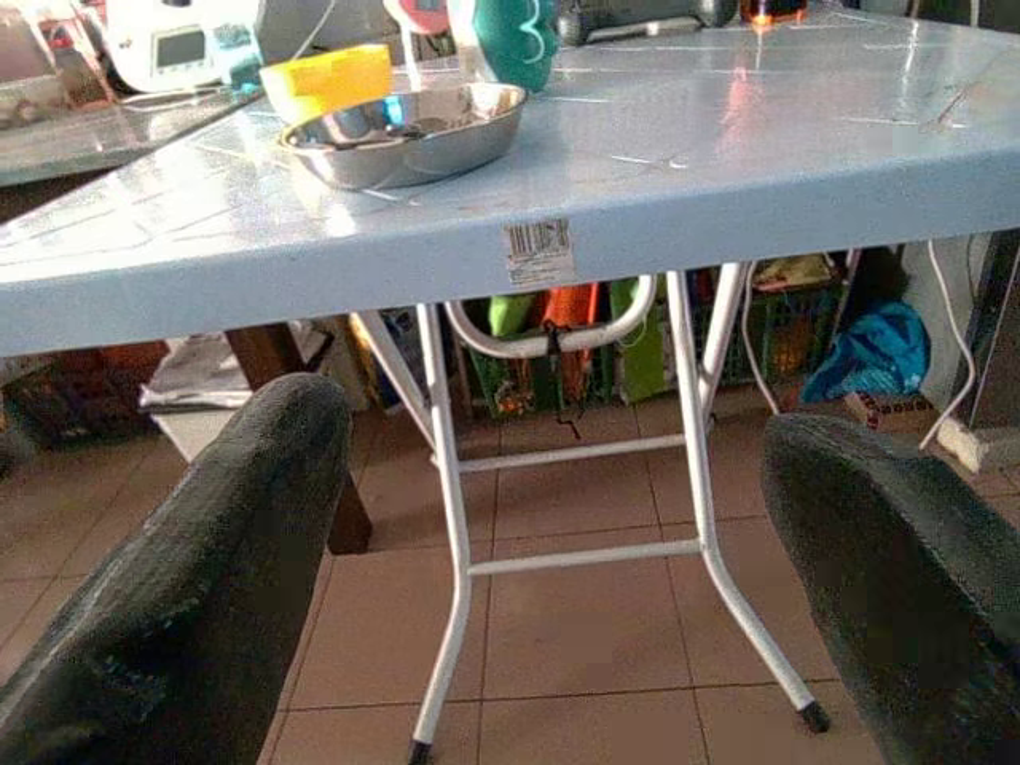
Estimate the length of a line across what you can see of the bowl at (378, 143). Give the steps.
Actual size ≈ 13.1 cm
Edge pixels: (296, 156), (518, 121)
Size in the image = √((518 - 296)² + (156 - 121)²) = 225 px
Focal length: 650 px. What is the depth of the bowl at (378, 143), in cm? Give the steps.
Depth = focal length × actual size / size in the image = 650 × 13.1 / 225 = 37.8 cm
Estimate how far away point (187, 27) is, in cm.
102.6
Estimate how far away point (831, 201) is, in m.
0.304
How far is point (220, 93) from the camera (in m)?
1.012
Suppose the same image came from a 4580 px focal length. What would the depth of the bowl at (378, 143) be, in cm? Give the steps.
Depth = focal length × actual size / size in the image = 4580 × 13.1 / 225 = 266.7 cm
